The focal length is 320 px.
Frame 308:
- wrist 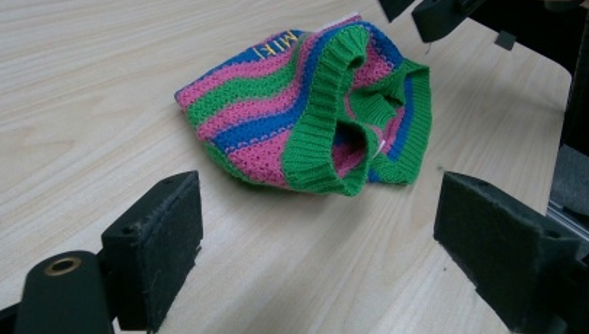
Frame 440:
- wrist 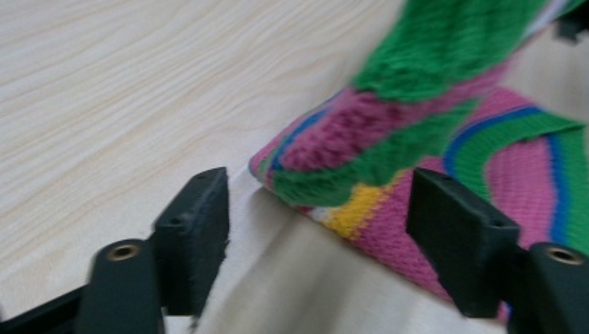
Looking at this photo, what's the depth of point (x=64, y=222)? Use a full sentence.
Point (x=64, y=222) lies at roughly 12.8 cm from the camera.
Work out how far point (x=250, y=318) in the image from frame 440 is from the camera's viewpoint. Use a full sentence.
The range from the camera to point (x=250, y=318) in the image from frame 440 is 11.6 cm.
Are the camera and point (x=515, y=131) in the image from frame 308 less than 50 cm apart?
Yes.
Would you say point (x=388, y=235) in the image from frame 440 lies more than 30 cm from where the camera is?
No.
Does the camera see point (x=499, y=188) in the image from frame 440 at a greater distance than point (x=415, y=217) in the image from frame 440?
Yes.
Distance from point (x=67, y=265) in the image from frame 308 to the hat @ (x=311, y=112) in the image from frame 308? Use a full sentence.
distance from the hat @ (x=311, y=112) in the image from frame 308 to point (x=67, y=265) in the image from frame 308 is roughly 12.8 cm
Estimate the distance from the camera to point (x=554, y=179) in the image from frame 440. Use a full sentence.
In camera coordinates, point (x=554, y=179) in the image from frame 440 has a depth of 17.6 cm.
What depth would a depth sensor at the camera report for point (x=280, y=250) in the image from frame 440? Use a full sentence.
By my estimate, point (x=280, y=250) in the image from frame 440 is 13.4 cm from the camera.
